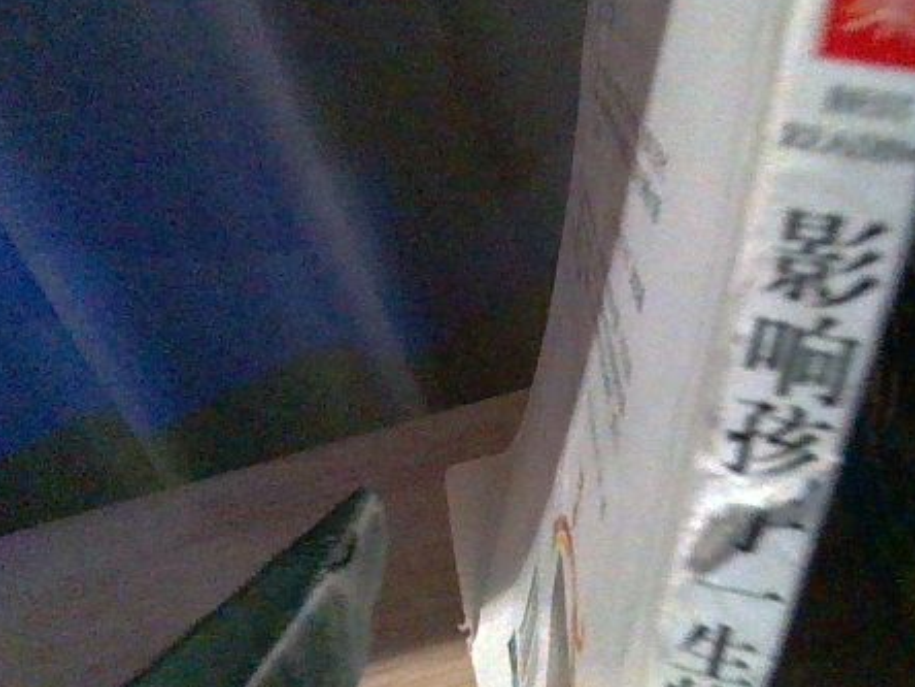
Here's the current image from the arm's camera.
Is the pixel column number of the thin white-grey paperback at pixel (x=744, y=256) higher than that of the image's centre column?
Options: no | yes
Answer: yes
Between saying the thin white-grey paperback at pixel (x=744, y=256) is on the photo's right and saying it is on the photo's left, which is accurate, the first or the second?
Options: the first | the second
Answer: the first
